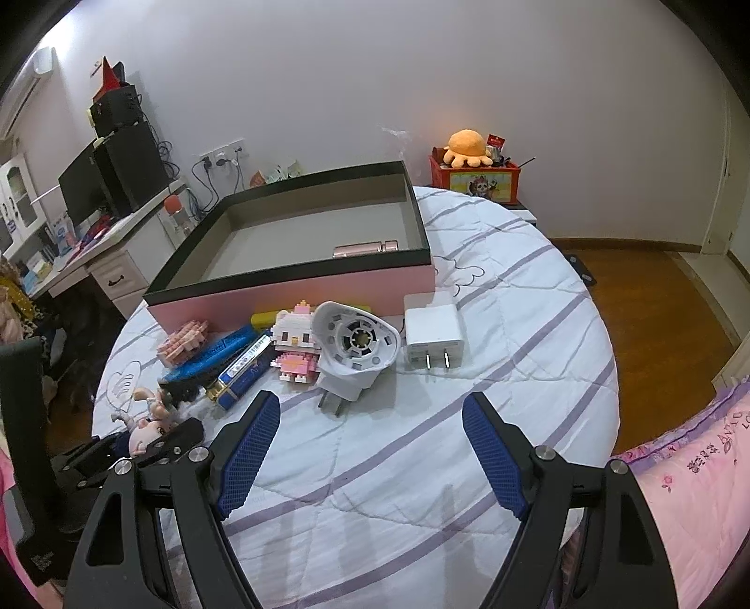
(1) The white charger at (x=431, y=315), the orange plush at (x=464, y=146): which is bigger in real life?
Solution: the orange plush
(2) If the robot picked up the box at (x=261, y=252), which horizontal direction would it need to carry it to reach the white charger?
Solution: right
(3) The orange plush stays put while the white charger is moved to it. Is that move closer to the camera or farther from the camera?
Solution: farther
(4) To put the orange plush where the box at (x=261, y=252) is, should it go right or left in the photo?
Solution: left
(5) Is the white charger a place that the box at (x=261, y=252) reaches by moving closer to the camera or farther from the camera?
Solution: closer
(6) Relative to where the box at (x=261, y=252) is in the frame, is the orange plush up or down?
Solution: up
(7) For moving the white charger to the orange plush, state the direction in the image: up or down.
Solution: up
